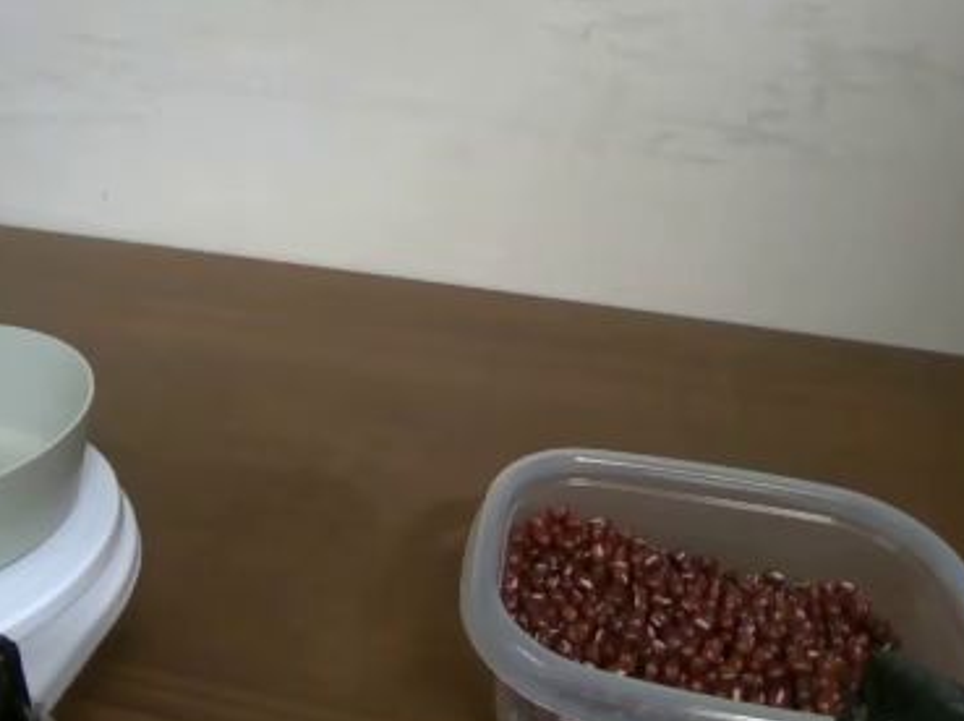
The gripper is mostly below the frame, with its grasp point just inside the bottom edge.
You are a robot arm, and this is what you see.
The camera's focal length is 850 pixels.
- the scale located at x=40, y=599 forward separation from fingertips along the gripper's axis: 15.1 centimetres
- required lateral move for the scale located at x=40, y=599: left
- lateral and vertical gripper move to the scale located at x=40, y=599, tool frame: left by 13.6 centimetres / down by 11.2 centimetres
